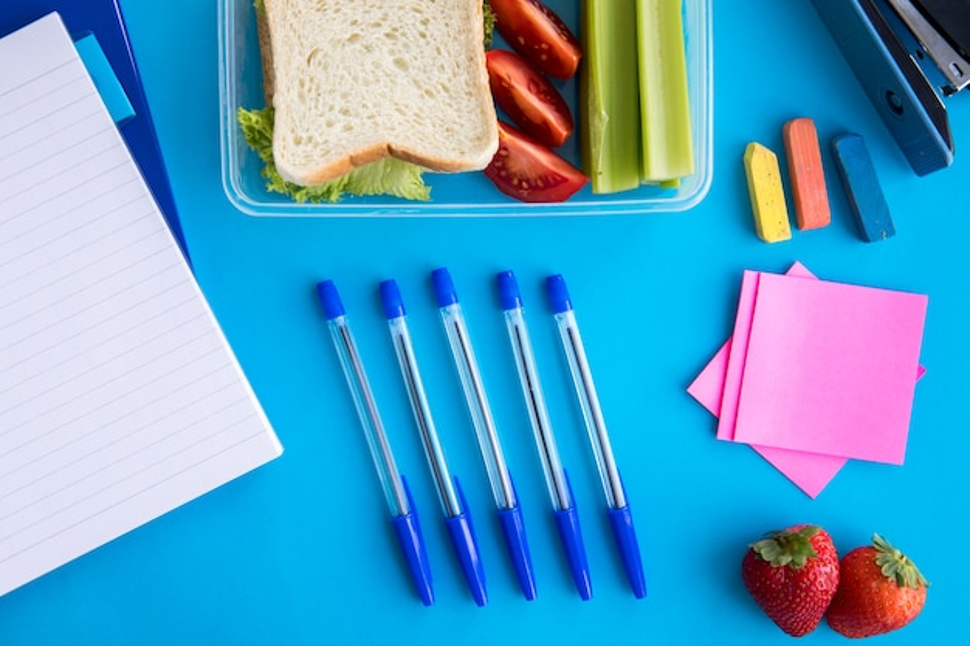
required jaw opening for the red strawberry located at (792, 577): 4 cm
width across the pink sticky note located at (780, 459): 8 cm
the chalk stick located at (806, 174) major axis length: 5 cm
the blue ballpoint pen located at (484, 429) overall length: 15 cm
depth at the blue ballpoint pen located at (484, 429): 64 cm
